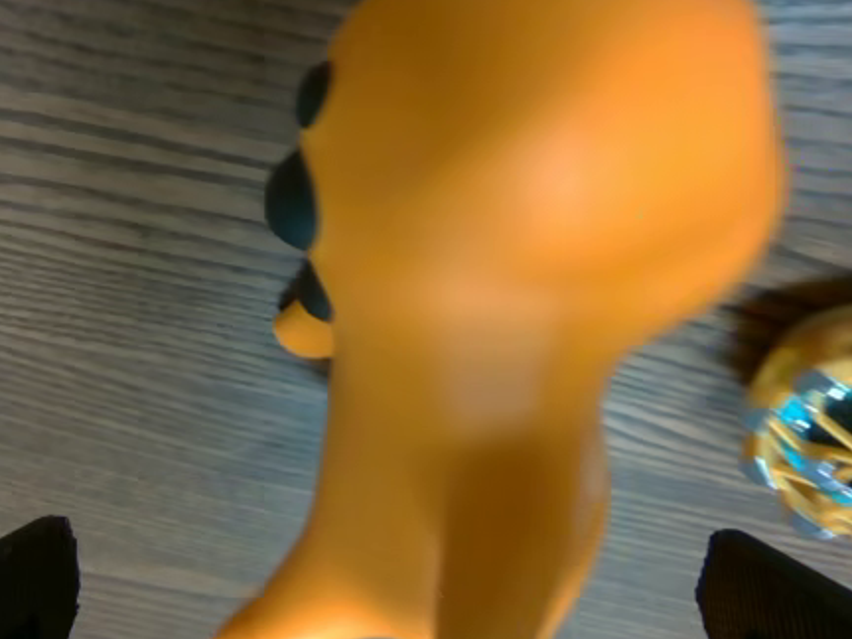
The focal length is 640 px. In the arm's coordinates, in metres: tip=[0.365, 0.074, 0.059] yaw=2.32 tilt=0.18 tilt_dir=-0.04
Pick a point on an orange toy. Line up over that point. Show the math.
Orange toy: at (523, 200)
Going straight down, the gripper lands at: (394, 506)
Gap right in the picture ≈ 0.014 m
Gap up in the picture ≈ 0.054 m
Picture right, in the arm's axes = (cos(yaw), sin(yaw)) = (cos(2.32), sin(2.32)) = (-0.681, 0.732)
Picture up, in the arm's axes = (-sin(yaw), cos(yaw)) = (-0.732, -0.681)
Move = gap right * picture right + gap up * picture up = 0.014 * (-0.681, 0.732) + 0.054 * (-0.732, -0.681) = (-0.049, -0.027) m
New position = tip + move = (0.365, 0.074) + (-0.049, -0.027) = (0.316, 0.047) m
Length of the move = sqrt((-0.049)^2 + (-0.027)^2) = 0.056 m
Lined up already (within 0.02 m)? 0.056 >= 0.02, so no
